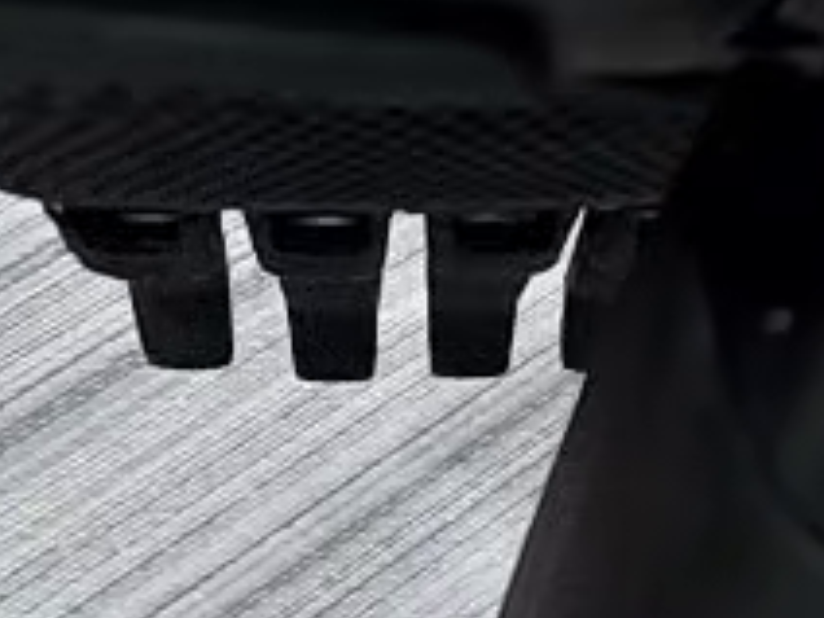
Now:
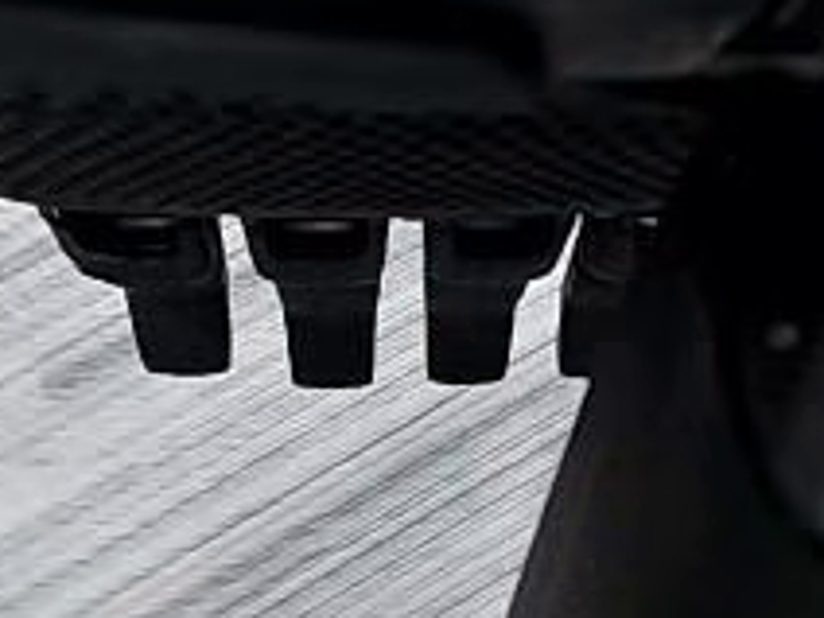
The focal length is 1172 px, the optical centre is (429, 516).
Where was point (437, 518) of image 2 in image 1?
[377, 583]
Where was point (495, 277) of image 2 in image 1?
on the gripper
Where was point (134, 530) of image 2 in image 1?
out of view
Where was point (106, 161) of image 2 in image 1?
on the gripper
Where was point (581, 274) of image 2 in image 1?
on the gripper
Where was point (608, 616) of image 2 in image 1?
on the gripper
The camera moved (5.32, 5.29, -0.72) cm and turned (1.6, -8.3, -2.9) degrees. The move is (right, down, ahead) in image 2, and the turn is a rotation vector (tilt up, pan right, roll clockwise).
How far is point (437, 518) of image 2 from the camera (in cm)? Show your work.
In image 1: (377, 583)
Lens distortion: small
Corrected for the turn = (377, 583) rotated by (-1.6, 8.3, 2.9) degrees = (543, 618)
Disparity in x = 543 − 437 = 106 px
Pixels from centre = 543 − 429 = 114 px
Depth = (focal length × move right − pixels from centre × move ahead) ÷ disparity = (1172 × 5.32 − 114 × (-0.72)) ÷ 106 = (6235.04 − (-82.08)) ÷ 106 = 6317.12 ÷ 106 = 59.6 cm
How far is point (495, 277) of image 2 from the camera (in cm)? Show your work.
In image 1: it moves with the camera, so can't triangulate
Estimated depth ≈ 13.1 cm
